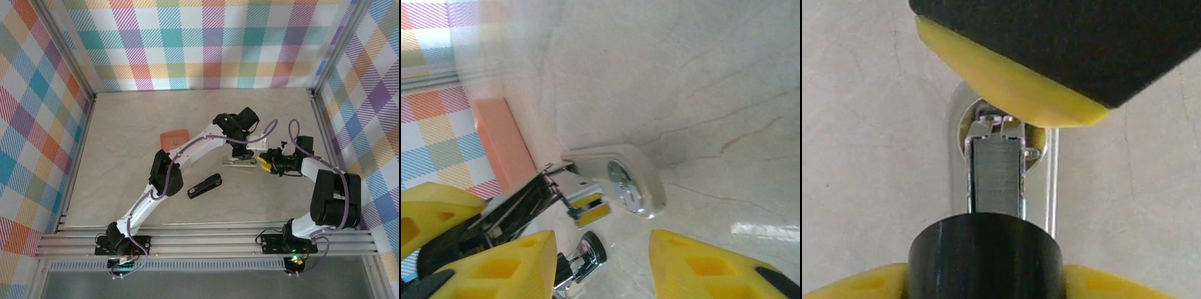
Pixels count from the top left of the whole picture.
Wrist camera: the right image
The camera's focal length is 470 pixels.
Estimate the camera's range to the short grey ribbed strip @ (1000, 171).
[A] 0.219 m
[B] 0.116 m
B
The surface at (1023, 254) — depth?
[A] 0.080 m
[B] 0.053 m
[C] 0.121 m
A
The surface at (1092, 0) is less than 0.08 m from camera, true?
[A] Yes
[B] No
A
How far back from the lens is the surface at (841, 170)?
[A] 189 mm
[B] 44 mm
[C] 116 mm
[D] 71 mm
A
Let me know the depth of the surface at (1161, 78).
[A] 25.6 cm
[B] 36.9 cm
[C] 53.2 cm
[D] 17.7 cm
D
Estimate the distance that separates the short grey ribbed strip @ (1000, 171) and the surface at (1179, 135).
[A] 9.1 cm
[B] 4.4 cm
A
